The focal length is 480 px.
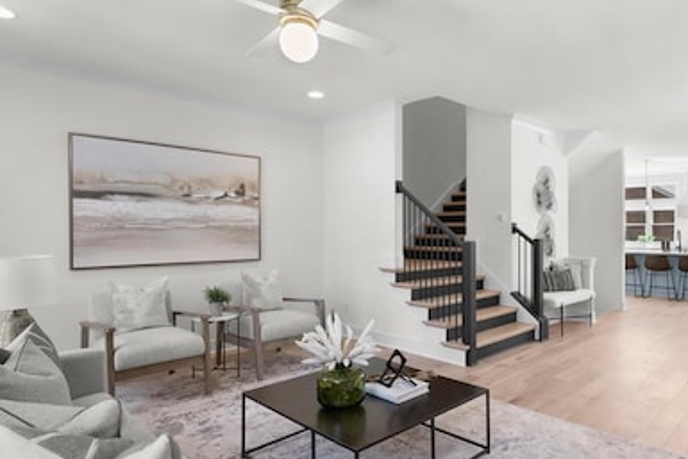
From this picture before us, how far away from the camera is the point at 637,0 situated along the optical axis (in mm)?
2553

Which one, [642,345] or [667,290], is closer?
[642,345]

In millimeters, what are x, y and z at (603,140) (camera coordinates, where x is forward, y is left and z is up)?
(6606, -3860, 1325)

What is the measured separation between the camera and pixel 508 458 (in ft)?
8.66

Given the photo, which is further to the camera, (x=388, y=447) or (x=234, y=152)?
(x=234, y=152)

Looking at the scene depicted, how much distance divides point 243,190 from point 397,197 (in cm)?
163

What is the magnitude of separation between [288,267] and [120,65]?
8.59 feet

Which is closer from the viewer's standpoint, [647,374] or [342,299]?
[647,374]

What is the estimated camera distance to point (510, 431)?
9.78ft

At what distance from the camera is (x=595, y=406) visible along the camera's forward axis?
10.9 ft

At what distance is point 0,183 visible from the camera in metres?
4.10

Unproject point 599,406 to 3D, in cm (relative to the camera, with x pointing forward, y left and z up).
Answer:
(332, -191, -132)

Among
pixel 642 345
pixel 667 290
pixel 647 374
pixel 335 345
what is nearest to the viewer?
pixel 335 345

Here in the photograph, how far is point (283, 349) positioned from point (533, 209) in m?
3.61

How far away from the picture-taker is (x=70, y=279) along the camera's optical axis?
14.4ft

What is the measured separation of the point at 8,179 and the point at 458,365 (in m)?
4.02

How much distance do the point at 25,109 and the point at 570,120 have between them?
218 inches

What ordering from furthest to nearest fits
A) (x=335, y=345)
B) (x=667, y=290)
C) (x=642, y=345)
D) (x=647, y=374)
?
(x=667, y=290) → (x=642, y=345) → (x=647, y=374) → (x=335, y=345)

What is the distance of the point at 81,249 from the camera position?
441 centimetres

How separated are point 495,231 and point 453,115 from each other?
2206 millimetres

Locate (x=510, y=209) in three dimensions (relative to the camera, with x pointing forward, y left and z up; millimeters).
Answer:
(5685, -2080, 242)

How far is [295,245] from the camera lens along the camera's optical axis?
578cm

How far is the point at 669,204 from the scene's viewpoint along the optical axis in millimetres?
9717
